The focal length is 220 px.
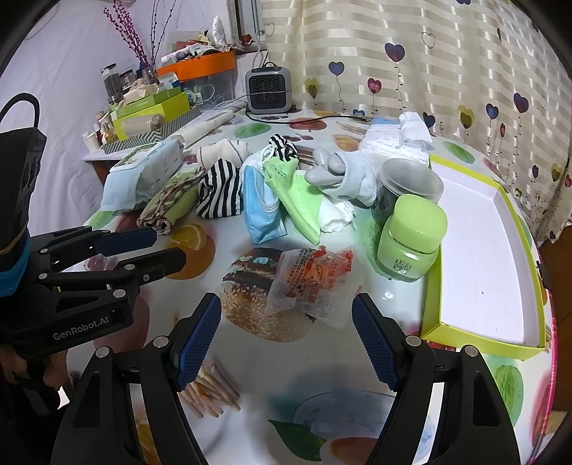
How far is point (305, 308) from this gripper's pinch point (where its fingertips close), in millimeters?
47

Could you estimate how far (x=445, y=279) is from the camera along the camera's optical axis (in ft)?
0.558

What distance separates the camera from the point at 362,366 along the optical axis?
0.133 m

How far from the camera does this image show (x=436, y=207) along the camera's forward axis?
0.490 feet

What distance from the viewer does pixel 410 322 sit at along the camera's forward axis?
0.492 feet

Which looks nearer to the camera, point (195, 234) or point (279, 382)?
point (279, 382)

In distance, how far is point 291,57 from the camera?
1.624 feet

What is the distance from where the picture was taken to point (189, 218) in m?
0.253

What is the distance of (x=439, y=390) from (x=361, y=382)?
6.9 centimetres

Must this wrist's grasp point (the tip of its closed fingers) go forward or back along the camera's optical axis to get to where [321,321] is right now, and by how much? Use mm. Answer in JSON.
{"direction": "forward", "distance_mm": 32}

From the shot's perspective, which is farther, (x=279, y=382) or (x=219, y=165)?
(x=219, y=165)

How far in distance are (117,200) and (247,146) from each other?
0.686ft

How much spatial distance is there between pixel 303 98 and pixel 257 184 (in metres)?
0.580

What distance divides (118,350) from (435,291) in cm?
28.0

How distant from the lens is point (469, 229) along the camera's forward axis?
20.7 cm

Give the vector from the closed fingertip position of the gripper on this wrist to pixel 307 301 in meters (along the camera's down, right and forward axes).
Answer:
(0.012, 0.017, 0.041)

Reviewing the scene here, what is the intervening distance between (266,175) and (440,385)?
0.775 feet

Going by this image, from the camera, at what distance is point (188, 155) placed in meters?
0.382

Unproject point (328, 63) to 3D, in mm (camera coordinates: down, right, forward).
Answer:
(-515, 128, 480)

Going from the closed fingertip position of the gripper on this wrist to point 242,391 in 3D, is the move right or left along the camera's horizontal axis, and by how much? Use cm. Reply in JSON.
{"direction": "left", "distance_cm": 3.1}

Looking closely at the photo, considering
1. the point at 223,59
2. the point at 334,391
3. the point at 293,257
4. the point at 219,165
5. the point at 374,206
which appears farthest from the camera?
the point at 223,59

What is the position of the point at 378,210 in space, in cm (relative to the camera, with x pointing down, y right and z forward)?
(-3.2, 10.1, 22.1)

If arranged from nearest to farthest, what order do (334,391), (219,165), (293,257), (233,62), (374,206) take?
(334,391)
(293,257)
(374,206)
(219,165)
(233,62)

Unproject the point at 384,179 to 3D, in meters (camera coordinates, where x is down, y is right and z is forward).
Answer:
(-0.059, 0.096, 0.192)

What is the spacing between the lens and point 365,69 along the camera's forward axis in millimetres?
466

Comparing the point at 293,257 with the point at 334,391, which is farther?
the point at 293,257

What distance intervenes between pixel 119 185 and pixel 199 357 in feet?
0.942
